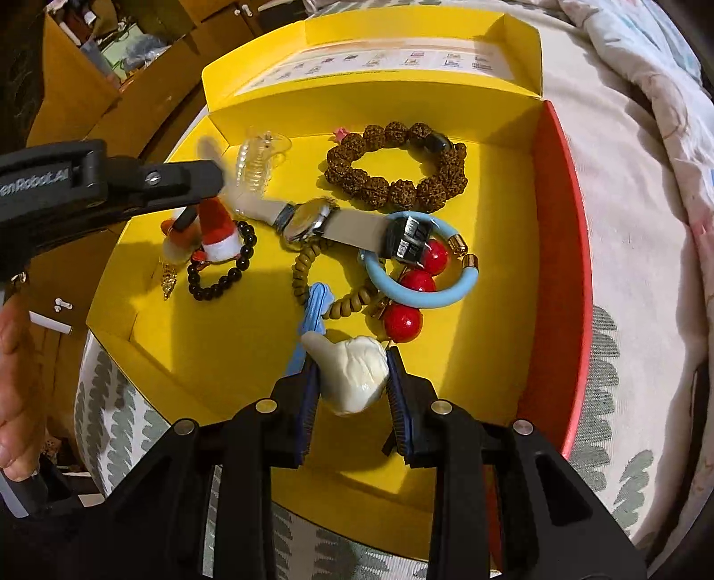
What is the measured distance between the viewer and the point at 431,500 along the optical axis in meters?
0.101

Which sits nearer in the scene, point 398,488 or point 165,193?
point 165,193

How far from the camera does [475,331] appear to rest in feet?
0.425

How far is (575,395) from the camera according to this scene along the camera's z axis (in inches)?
2.50

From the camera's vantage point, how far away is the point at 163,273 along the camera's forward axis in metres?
0.213

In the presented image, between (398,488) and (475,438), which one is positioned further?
(398,488)

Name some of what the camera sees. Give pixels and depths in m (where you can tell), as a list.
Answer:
- Santa hat clip (219, 232): 0.171 m
- wristwatch (308, 219): 0.159 m
- black bead bracelet (221, 268)
- yellow box (179, 339): 0.180 m
- light blue bangle (446, 299)
- brown bead bracelet (397, 165)

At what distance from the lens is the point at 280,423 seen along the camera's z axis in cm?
7.3

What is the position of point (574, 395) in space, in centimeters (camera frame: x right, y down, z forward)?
(7.2, 3.5, 6.4)

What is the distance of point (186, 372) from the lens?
16.6cm

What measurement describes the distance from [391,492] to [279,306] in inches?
4.87

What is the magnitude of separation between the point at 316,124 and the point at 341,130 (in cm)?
3.0

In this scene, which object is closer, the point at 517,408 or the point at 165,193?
the point at 165,193

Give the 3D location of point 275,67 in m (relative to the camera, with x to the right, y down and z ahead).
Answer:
(-0.101, -0.288, 0.265)

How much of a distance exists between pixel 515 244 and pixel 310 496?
0.554ft

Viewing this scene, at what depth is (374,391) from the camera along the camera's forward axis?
0.099m

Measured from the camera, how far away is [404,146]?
0.636 feet

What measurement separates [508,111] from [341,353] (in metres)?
0.194
